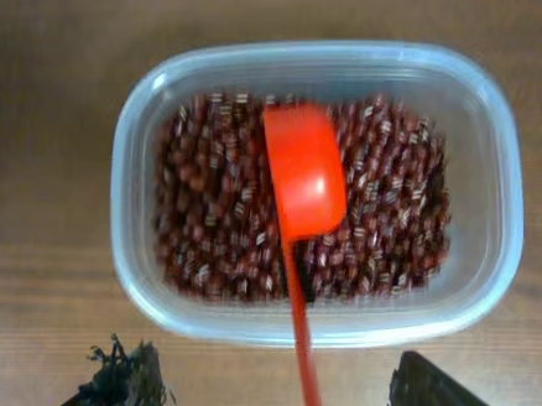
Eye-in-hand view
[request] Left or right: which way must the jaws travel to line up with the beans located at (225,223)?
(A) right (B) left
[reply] (B) left
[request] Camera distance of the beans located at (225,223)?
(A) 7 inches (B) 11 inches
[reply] (A) 7 inches
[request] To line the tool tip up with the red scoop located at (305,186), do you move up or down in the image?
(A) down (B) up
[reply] (B) up
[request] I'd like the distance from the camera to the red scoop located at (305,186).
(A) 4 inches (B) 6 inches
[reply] (B) 6 inches
